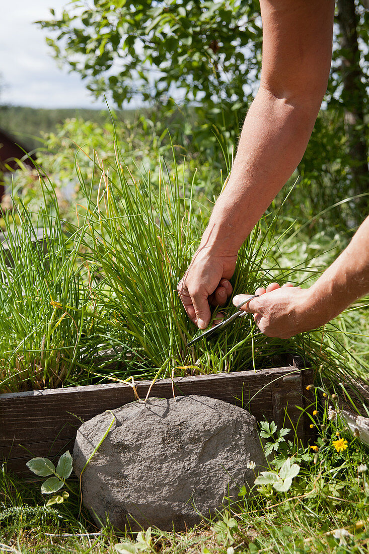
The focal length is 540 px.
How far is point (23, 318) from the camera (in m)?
0.991
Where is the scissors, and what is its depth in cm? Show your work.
Position in the image: (223, 322)
Edge pixels: (187, 345), (259, 295)
Size in pixels = √((259 - 187)² + (345 - 295)²) = 88 px
Real size ≈ 15.2 cm
Distance from the camera = focal length × real size / size in pixels = 540 × 15.2 / 88 = 93.3 cm
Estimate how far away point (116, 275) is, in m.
1.003
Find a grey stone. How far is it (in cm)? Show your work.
Position in the image: (166, 462)
Edge pixels: (81, 480), (259, 442)
Size in pixels = √((259 - 81)² + (480 - 442)²) = 182 px
Real size ≈ 30.0 cm
Distance from the camera = focal length × real size / size in pixels = 540 × 30.0 / 182 = 89.0 cm
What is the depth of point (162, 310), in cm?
97.7
